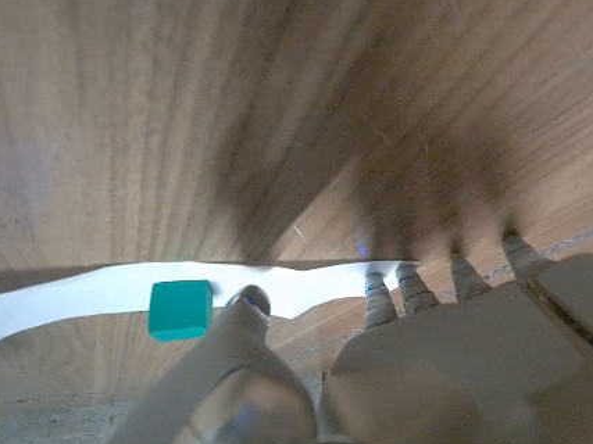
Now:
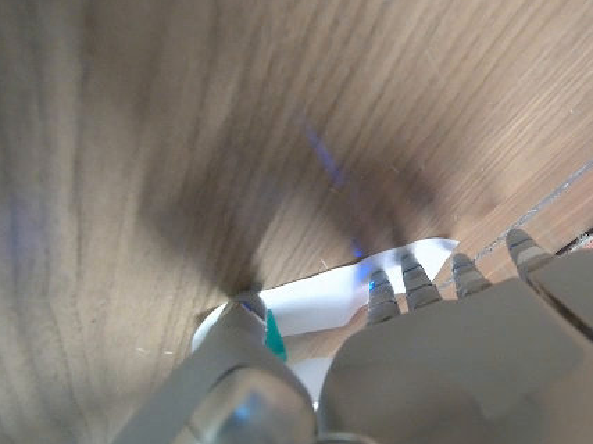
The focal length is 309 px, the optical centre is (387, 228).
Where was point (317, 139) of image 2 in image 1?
[267, 63]
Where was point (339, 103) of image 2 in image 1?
[295, 13]
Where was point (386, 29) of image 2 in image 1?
out of view
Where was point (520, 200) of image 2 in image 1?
[557, 224]
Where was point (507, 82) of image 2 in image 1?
[564, 53]
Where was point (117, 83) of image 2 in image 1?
out of view
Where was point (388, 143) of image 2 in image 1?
[375, 99]
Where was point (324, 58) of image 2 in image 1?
out of view
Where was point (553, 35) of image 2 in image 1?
out of view
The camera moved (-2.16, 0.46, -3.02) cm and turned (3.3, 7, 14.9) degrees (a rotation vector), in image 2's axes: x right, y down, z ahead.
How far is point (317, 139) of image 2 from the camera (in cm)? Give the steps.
Match in image 1: (267, 63)
Lens distortion: small, but non-square pixels can throw off triangulation
Depth by eye ~ 9.9 cm
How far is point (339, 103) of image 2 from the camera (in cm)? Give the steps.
Match in image 1: (295, 13)
Lens distortion: small, but non-square pixels can throw off triangulation
Depth by eye ~ 9.3 cm
